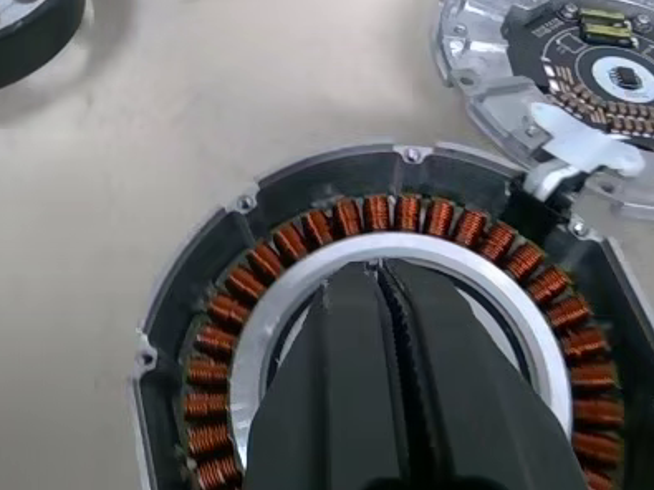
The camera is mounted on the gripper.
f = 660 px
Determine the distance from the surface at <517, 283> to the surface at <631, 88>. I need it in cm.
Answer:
6.1 cm
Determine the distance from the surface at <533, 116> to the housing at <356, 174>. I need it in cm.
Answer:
3.8 cm
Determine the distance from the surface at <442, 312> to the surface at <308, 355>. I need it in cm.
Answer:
1.6 cm
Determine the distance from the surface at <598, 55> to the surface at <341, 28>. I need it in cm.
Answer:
6.3 cm
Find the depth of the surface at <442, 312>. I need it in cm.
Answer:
7.8 cm
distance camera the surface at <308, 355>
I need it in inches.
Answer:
3.0 in
